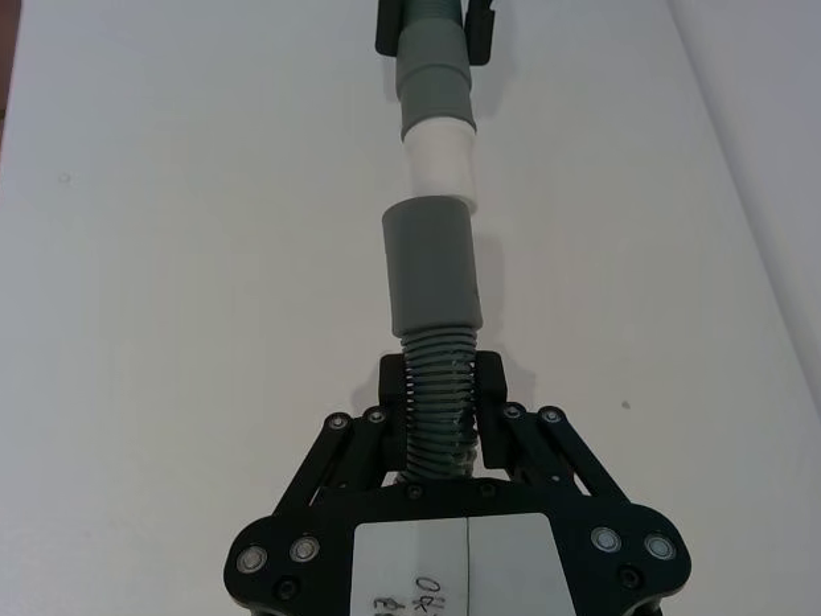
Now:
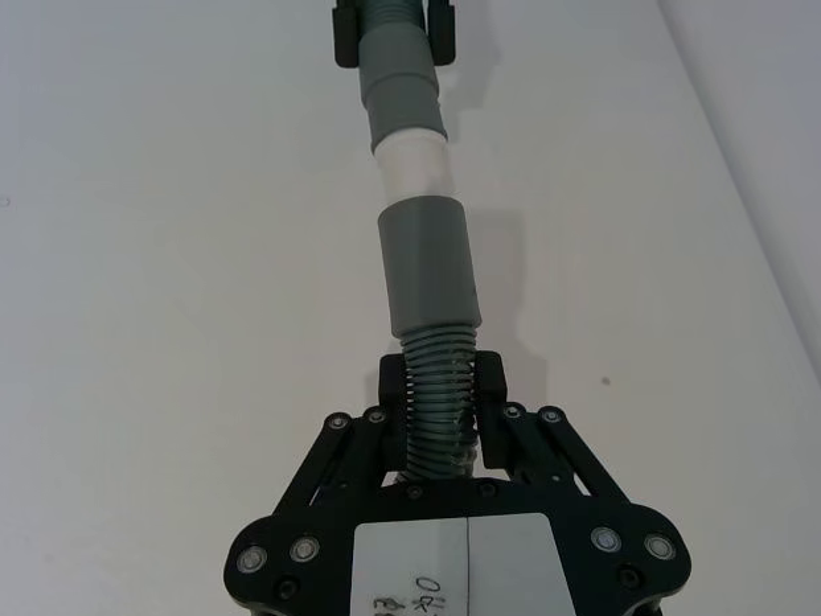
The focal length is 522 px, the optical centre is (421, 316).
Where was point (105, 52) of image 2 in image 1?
[178, 42]
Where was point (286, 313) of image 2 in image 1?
[340, 309]
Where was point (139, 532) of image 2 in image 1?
[187, 510]
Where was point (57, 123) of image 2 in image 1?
[129, 106]
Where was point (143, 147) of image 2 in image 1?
[210, 136]
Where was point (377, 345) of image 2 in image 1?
hidden
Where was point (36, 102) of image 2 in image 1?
[110, 84]
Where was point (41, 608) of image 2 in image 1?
[88, 577]
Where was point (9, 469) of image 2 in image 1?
[64, 438]
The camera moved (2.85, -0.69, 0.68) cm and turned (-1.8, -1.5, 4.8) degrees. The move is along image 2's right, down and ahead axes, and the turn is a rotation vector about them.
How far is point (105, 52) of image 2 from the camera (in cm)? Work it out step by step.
Match in image 1: (178, 42)
Lens distortion: small
With the camera's turn undone = (178, 42) rotated by (1.8, 1.5, -4.8) degrees = (168, 45)
Disparity in x = 168 - 105 = 63 px
Pixels from centre = 168 - 421 = -253 px
Depth = (focal length × move right - pixels from centre × move ahead) / disparity = (522 × 2.85 - (-253) × 0.68) / 63 = (1487.7 - (-172.04)) / 63 = 1659.74 / 63 = 26.3 cm
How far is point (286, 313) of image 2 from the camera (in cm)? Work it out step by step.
Match in image 1: (340, 309)
Lens distortion: small
With the camera's turn undone = (340, 309) rotated by (1.8, 1.5, -4.8) degrees = (353, 299)
Disparity in x = 353 - 286 = 67 px
Pixels from centre = 353 - 421 = -68 px
Depth = (focal length × move right - pixels from centre × move ahead) / disparity = (522 × 2.85 - (-68) × 0.68) / 67 = (1487.7 - (-46.24)) / 67 = 1533.94 / 67 = 22.9 cm
